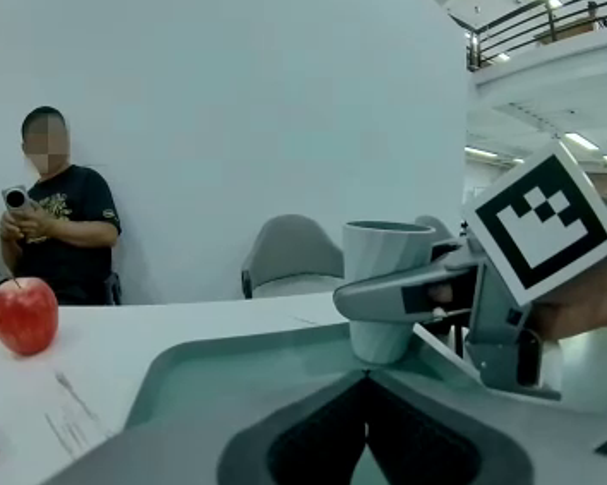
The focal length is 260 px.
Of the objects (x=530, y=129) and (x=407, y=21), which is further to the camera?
(x=530, y=129)

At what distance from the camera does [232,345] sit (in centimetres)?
22.5

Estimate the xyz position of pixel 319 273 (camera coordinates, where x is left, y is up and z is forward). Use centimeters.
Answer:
(-7.1, -13.9, 116.5)

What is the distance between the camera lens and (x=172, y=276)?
3.602 ft

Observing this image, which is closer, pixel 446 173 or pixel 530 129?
pixel 446 173

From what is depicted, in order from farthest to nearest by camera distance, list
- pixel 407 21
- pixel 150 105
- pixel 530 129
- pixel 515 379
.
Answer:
pixel 530 129 → pixel 407 21 → pixel 150 105 → pixel 515 379

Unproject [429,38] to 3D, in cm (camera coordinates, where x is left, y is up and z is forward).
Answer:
(-65.7, 118.3, 113.4)

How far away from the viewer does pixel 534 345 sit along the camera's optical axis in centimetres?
11.8

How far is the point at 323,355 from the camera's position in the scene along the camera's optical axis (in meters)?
0.221

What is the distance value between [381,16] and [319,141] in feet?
2.605

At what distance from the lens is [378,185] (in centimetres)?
123.3

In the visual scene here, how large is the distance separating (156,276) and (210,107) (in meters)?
0.734

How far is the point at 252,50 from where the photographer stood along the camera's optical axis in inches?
39.06

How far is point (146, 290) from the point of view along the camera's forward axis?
3.548 ft

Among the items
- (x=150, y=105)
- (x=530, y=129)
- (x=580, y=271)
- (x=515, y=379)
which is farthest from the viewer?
(x=530, y=129)

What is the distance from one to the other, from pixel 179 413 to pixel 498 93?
383.7 cm

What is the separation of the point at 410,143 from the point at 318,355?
1.303 meters

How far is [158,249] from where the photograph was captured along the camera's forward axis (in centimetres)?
106.6

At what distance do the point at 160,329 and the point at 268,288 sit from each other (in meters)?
0.920

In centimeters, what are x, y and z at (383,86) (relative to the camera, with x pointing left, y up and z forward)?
(-36.9, 78.9, 114.0)

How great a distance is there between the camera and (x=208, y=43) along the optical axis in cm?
94.9

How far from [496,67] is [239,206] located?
3575 mm

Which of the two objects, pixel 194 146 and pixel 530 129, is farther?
pixel 530 129
